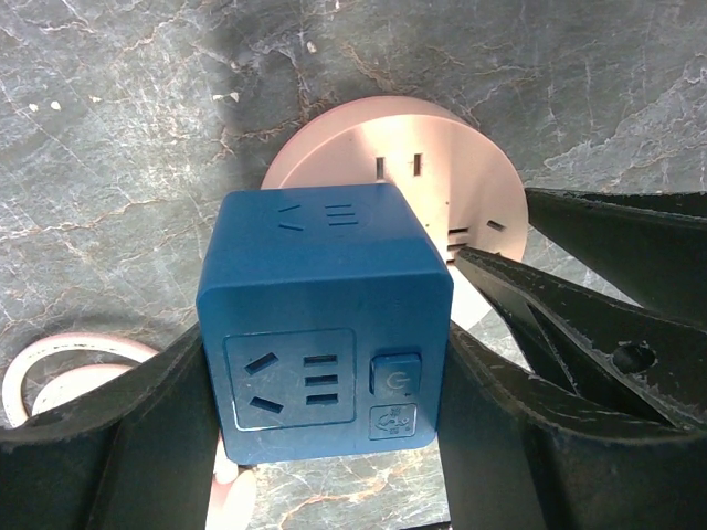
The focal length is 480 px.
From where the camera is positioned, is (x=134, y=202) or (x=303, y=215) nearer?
(x=303, y=215)

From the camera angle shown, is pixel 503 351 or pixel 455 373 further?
pixel 503 351

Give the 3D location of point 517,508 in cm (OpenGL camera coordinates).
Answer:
(2.7, -4.1, -8.0)

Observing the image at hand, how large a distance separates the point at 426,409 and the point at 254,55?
12.7cm

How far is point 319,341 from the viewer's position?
11.2cm

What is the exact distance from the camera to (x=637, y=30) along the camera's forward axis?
17.8 centimetres

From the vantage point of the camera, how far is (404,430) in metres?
0.130

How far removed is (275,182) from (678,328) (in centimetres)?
11.8

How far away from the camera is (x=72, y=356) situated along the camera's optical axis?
0.688ft

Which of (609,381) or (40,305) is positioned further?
(40,305)

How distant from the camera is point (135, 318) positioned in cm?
20.6

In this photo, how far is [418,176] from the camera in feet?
0.528

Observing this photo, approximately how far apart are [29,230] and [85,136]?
46 millimetres

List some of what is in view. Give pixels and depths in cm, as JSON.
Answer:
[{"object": "pink disc", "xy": [433, 177], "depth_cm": 16.2}, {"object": "cube", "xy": [325, 287], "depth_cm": 10.5}]

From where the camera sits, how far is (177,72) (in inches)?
6.30

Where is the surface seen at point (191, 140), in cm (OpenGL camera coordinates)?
(-5.9, 4.5, -17.2)

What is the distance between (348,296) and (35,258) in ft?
0.486

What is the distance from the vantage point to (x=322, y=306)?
0.107 metres
